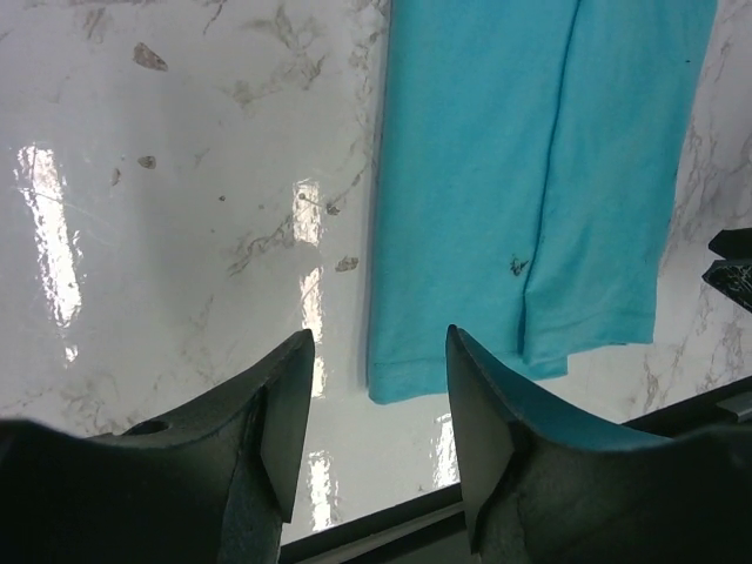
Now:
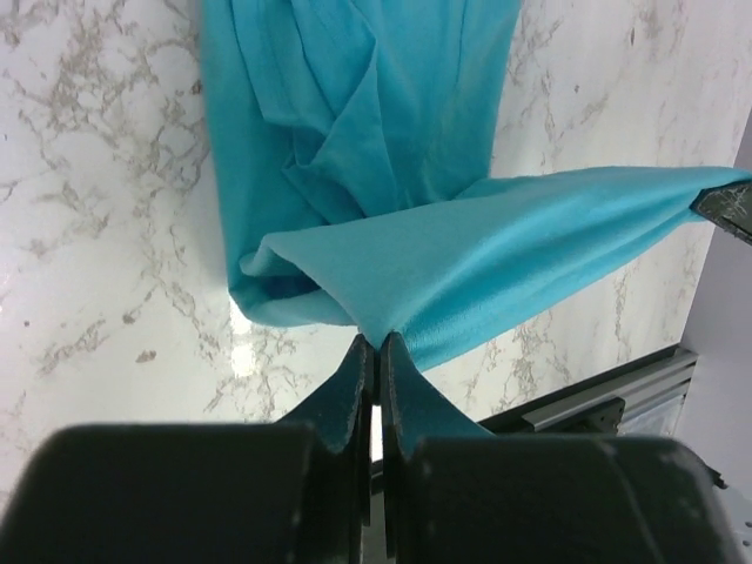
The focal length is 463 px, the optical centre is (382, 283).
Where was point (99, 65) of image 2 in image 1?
out of view
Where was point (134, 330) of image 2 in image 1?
[337, 225]
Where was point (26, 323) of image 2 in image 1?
[221, 199]
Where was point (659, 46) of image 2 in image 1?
out of view
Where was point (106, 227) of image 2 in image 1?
[318, 75]
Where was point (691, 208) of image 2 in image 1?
moved
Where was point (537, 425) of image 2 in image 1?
[740, 415]
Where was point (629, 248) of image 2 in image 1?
out of view
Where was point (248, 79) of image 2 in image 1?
out of view
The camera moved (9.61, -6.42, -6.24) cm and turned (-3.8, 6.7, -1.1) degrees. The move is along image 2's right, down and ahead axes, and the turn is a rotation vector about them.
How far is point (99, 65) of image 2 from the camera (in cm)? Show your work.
In image 1: out of view, so can't triangulate
Depth by eye ≈ 20.8 cm
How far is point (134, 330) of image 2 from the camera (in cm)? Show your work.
In image 1: (337, 225)
Lens distortion: small
With the camera's turn undone = (337, 225) rotated by (3.8, -6.7, 1.1) degrees = (282, 191)
Disparity in x = 282 − 134 = 148 px
Pixels from centre = 282 − 382 = -100 px
Depth = (focal length × move right − pixels from centre × move ahead) ÷ disparity = (463 × 9.61 − (-100) × (-6.24)) ÷ 148 = (4449.43 − 624) ÷ 148 = 3825.43 ÷ 148 = 25.8 cm
